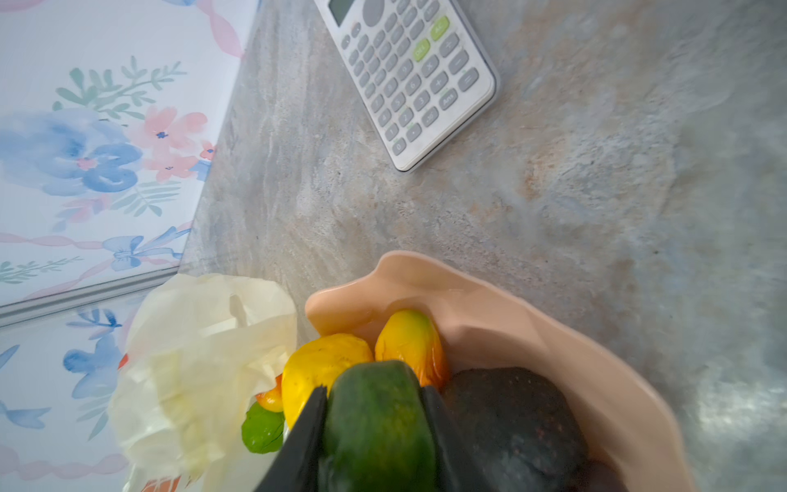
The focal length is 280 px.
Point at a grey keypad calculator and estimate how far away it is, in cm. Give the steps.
Position in the image: (416, 60)
Opposite edges: (357, 87), (473, 31)
Size in the image = √((473 - 357)² + (87 - 31)²) = 129 px
Physical size ≈ 8.4 cm
Distance = focal length × physical size / size in the image = 280 × 8.4 / 129 = 18.2 cm
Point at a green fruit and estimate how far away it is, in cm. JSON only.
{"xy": [378, 445], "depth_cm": 6.5}
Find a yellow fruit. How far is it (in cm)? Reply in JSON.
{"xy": [318, 363], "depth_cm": 18.4}
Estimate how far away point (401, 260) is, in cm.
14.6
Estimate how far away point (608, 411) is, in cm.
12.1
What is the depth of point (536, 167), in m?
0.156
